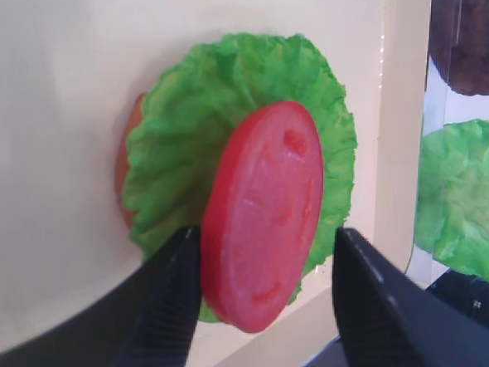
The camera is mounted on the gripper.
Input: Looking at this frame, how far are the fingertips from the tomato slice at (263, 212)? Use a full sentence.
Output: The gap from the gripper tips to the tomato slice at (263, 212) is around 0.4 inches.
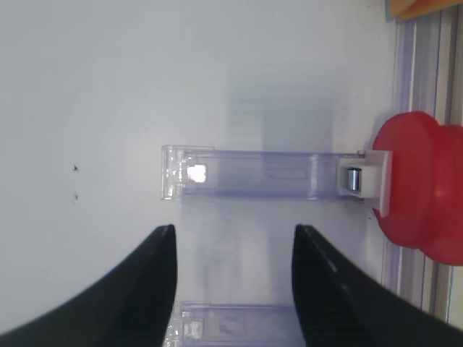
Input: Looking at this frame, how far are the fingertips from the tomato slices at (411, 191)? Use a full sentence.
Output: The gap from the gripper tips to the tomato slices at (411, 191) is around 4.8 inches.
